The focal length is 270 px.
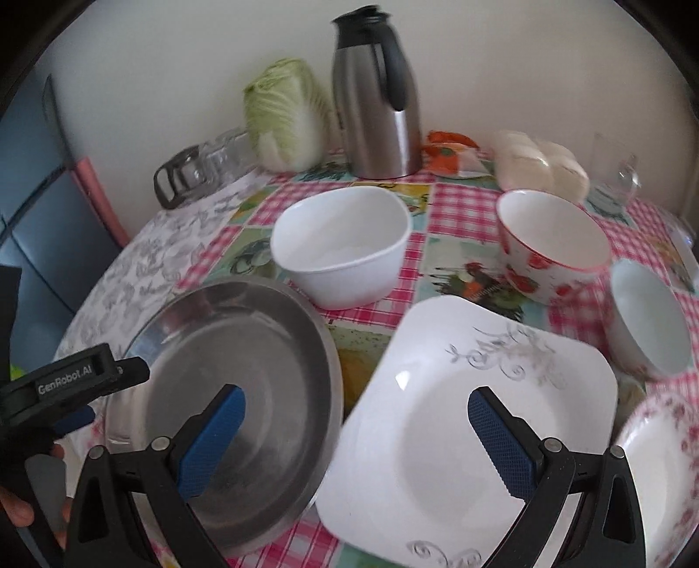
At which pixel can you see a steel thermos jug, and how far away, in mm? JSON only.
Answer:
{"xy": [376, 101], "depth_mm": 281}

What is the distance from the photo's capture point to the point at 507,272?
19.8 cm

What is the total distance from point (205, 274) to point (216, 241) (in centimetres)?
7.0

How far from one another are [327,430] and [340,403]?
17mm

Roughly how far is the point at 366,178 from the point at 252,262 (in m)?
0.219

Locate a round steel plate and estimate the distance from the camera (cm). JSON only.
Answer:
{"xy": [245, 372], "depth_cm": 20.3}

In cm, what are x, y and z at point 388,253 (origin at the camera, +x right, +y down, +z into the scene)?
(2.2, -3.6, 17.2)

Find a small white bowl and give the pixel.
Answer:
(647,319)

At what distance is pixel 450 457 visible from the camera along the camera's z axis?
0.448 feet

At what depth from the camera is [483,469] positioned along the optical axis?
0.415 feet

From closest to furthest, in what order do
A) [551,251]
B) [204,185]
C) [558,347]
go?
[558,347], [551,251], [204,185]

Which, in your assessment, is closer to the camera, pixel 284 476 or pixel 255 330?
pixel 284 476

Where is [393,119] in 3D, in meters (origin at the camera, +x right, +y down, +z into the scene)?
(0.054, -0.259, 0.301)

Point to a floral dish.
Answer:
[660, 472]

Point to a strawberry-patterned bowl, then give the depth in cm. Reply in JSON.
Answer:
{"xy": [551, 245], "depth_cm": 20.2}

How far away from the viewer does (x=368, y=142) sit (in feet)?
1.092

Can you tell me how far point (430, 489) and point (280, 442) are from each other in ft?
0.340

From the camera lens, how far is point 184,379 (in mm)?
206

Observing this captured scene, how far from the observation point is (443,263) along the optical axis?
0.241 meters

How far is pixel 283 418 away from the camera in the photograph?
6.87 inches

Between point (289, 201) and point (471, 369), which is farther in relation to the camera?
point (289, 201)

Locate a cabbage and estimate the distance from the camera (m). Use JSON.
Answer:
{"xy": [284, 114], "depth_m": 0.324}

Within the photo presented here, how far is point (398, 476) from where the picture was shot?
5.31 inches
